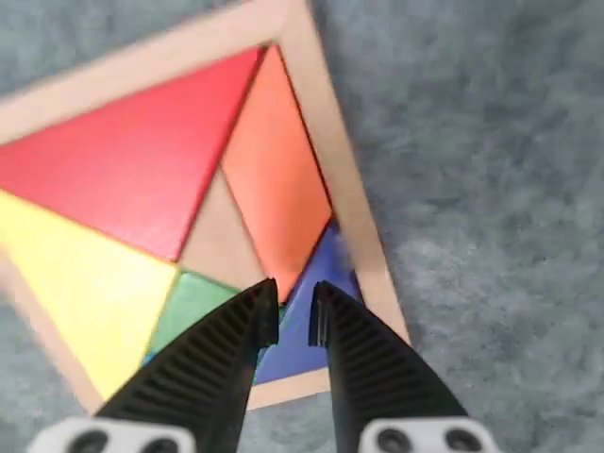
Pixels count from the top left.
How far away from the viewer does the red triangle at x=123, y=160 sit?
13.0 cm
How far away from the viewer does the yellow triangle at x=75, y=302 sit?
14.9 cm
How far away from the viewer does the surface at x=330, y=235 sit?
13.8 cm
